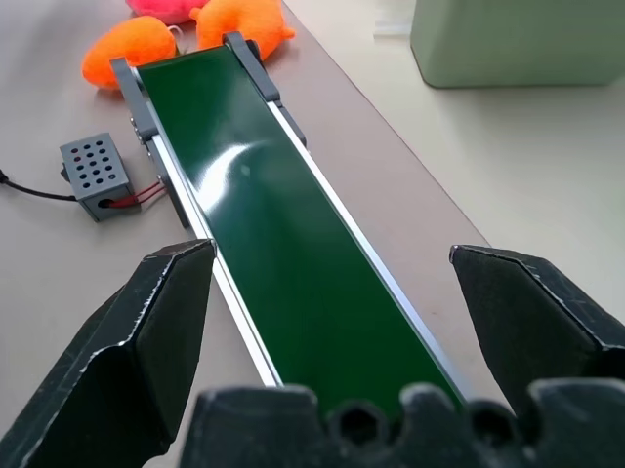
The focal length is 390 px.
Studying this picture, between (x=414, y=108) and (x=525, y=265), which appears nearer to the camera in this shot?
(x=525, y=265)

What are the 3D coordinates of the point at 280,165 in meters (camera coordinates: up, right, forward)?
(0.046, -0.019, 0.267)

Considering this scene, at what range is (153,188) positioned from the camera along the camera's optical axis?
32.3cm

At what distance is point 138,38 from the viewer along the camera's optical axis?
1.178ft

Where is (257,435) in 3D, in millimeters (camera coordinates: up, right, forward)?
(-24, -6, 46)

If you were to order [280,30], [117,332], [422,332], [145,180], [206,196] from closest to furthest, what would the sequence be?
[117,332]
[422,332]
[206,196]
[145,180]
[280,30]

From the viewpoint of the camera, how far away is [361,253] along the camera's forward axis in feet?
0.755

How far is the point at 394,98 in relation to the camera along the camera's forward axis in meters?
0.412

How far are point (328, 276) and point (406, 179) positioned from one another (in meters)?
0.173

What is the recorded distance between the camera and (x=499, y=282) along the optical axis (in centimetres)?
8.1

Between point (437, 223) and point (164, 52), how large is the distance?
0.992 ft

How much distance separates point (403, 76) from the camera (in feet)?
1.420

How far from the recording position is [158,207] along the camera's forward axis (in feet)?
1.036

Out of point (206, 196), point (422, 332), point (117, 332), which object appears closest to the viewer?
point (117, 332)

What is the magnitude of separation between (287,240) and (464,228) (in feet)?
0.582

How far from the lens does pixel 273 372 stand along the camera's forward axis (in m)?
0.189

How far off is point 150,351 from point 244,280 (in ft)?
0.505

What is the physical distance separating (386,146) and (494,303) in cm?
31.0

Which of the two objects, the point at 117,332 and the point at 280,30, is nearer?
the point at 117,332

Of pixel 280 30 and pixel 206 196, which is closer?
pixel 206 196

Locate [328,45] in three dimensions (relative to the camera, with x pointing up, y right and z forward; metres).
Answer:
(0.217, 0.024, 0.449)

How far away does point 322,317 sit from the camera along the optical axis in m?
0.206

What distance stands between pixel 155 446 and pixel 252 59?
1.032ft
